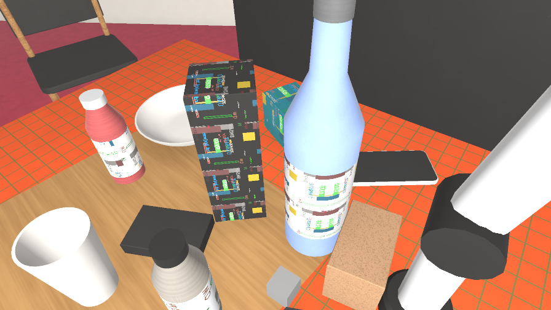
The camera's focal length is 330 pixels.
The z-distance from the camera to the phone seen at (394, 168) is 19.9 inches.
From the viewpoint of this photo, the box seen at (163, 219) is 17.1 inches away.
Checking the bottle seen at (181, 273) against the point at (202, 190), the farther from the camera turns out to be the point at (202, 190).
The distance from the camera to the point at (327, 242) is 15.5 inches.
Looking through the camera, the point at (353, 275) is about 12.6 inches away.
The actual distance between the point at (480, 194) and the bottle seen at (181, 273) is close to 9.1 inches.
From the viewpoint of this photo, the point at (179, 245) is 10.6 inches away.
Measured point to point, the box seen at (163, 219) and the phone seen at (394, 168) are 13.6 inches apart.
